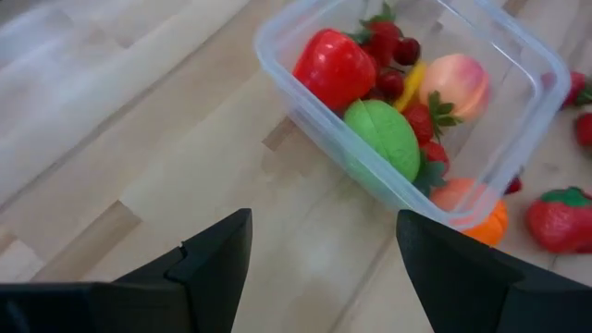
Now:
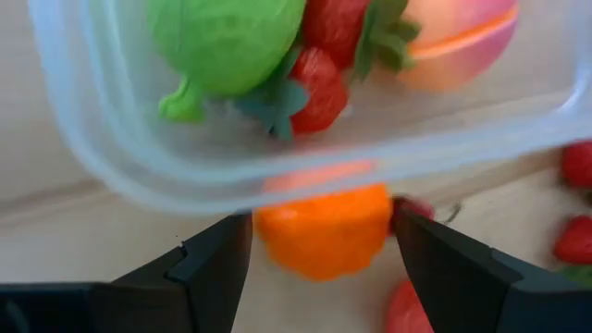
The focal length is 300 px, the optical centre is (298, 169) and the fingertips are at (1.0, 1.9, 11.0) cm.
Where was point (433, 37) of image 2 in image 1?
[461, 103]
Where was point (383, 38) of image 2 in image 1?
[438, 117]
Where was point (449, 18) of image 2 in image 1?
[462, 93]
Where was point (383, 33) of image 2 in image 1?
[437, 115]
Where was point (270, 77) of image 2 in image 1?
[420, 165]
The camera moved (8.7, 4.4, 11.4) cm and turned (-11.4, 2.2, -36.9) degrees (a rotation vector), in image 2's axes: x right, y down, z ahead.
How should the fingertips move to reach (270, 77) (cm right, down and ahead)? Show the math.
In image 1: (420, 165)
Lens distortion: small
Corrected for the turn = (420, 165) rotated by (11.4, -2.2, 36.9) degrees = (404, 179)
Shift in x = 404 - 270 = 134 px
Pixels from centre = 404 - 298 = 106 px
Depth = (focal length × move right - pixels from centre × move ahead) / shift = (300 × 8.7 - 106 × 11.4) / 134 = (2610 - 1208.4) / 134 = 1401.6 / 134 = 10.5 cm
Right of the camera = (x - centre x) × depth / focal length = (270 - 298) × 10.5 / 300 = -1.0 cm
Down from the camera = (y - centre y) × depth / focal length = (77 - 169) × 10.5 / 300 = -3.2 cm
From the fingertips = (right, down, depth) - fingertips = (-1.0, -3.2, 10.5) - (1.0, 1.9, 11.0) = (-2.0, -5.1, -0.5) cm
If I closed now, would that point be between the fingertips? no
